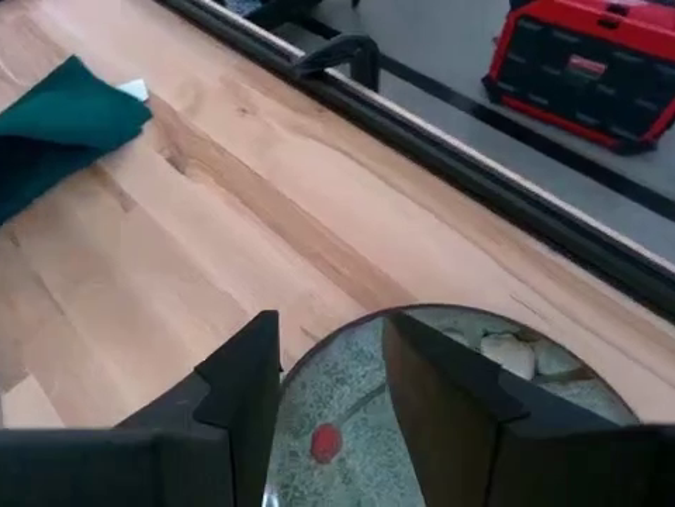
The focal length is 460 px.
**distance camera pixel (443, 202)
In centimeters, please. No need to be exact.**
36 cm

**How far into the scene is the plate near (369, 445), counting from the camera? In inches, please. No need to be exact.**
10 in

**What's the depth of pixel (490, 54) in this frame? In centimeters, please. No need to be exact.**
177 cm

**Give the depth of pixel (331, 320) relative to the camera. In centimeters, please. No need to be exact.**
31 cm

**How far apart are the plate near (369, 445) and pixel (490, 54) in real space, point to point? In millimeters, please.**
1819 mm

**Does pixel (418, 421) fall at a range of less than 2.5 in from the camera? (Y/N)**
N

